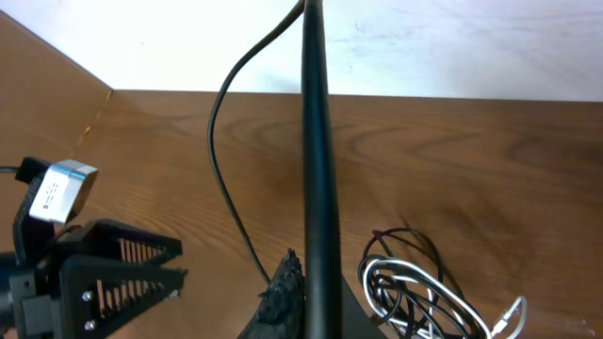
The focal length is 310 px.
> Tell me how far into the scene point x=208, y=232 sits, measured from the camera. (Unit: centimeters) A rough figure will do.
59 cm
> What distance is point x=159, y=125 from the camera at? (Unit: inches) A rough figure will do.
31 in
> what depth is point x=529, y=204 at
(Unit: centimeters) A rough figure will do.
41 cm
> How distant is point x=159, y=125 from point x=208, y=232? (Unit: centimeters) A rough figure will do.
35 cm
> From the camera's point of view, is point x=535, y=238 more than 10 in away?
yes
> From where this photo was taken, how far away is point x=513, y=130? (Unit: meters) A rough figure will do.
0.46 m
